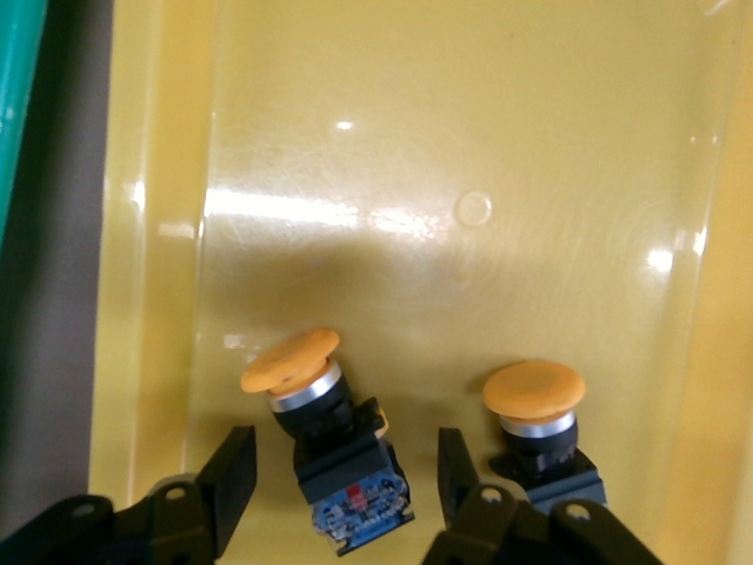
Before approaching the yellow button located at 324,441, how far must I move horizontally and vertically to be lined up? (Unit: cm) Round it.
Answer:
left: 1 cm, up: 0 cm
